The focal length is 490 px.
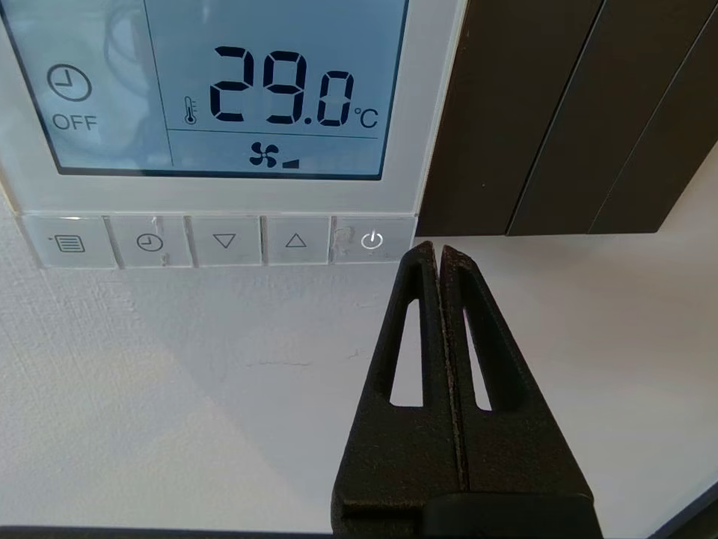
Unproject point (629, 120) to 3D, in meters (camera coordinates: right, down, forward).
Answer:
(0.068, -0.037, 0.117)

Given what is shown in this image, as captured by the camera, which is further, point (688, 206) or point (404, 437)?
point (688, 206)

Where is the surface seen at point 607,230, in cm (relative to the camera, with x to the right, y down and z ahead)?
(7.6, -1.2, 14.3)

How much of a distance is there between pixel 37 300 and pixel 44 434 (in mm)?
67

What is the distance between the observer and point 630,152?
12.4 centimetres

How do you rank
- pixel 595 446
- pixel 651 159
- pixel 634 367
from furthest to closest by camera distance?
pixel 595 446, pixel 634 367, pixel 651 159

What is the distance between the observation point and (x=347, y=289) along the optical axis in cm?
15.4

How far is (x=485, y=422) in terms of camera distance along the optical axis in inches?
3.02

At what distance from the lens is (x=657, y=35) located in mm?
103

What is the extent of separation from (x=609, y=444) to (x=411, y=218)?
22.4cm

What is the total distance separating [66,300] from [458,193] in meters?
0.111

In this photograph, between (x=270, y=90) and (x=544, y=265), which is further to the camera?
(x=544, y=265)

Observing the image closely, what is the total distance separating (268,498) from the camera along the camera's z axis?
23.5cm

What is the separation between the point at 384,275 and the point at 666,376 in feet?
0.539

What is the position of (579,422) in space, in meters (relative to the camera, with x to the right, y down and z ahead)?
(0.112, 0.078, 0.236)

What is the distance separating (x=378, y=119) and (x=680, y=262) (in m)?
0.134

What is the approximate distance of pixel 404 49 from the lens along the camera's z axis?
0.296 feet

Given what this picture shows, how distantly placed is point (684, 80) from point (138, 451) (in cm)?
21.8

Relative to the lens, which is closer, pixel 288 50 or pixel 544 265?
pixel 288 50

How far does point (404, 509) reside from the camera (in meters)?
0.065

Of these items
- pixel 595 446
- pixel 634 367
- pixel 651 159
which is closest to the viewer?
pixel 651 159

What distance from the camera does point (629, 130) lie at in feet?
0.389

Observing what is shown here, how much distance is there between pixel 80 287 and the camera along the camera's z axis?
13.8 centimetres
